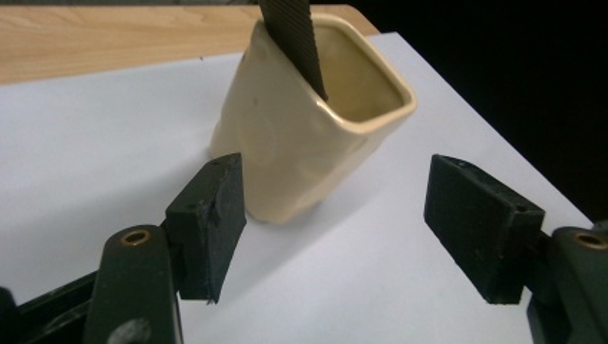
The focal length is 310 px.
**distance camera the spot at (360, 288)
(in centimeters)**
Approximately 22.6 cm.

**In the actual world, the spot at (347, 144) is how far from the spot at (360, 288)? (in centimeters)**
They're about 12.9 cm apart.

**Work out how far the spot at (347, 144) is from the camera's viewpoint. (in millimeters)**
Estimated at 145 mm.

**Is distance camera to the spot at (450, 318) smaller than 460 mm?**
Yes

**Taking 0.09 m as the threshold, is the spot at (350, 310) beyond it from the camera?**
Yes

